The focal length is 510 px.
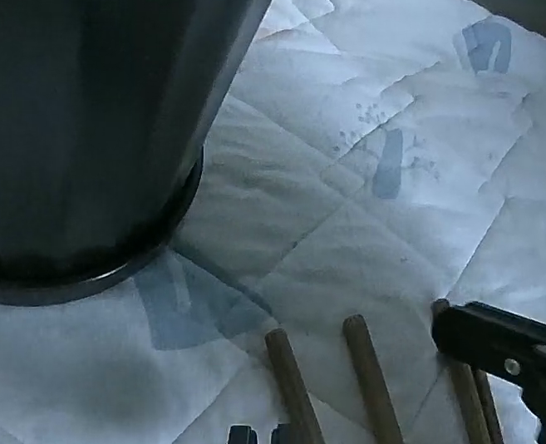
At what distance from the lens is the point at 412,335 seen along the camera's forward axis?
0.617 ft

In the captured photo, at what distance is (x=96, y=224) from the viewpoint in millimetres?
127

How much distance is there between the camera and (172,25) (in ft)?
0.263

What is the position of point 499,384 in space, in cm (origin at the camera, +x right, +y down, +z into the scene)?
(9.6, 6.5, 19.1)

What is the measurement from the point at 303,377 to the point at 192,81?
0.104m

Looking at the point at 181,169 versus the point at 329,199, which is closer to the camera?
the point at 181,169

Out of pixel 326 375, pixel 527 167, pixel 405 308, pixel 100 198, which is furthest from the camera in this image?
pixel 527 167

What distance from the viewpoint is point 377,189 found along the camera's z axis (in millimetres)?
220

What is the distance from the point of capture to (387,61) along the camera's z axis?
275 mm

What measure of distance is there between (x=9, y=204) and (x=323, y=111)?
0.520ft

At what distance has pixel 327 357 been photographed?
0.554 feet

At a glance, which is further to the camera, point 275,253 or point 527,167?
point 527,167

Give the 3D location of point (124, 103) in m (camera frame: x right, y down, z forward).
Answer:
(-0.028, -0.023, 0.092)

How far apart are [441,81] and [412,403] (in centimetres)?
19.6

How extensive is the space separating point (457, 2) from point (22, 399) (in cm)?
30.9

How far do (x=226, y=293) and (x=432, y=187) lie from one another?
12.1 centimetres

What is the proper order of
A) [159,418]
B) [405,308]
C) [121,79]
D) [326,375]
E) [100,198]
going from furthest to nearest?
[405,308] → [326,375] → [159,418] → [100,198] → [121,79]

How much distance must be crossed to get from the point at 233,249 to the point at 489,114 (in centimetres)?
20.2

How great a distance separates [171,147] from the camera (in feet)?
0.394

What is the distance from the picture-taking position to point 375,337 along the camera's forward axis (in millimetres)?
181

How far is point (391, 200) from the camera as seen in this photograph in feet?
0.723

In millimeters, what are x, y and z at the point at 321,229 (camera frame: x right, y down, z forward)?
(18, 3, 197)

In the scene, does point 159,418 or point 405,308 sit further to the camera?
point 405,308
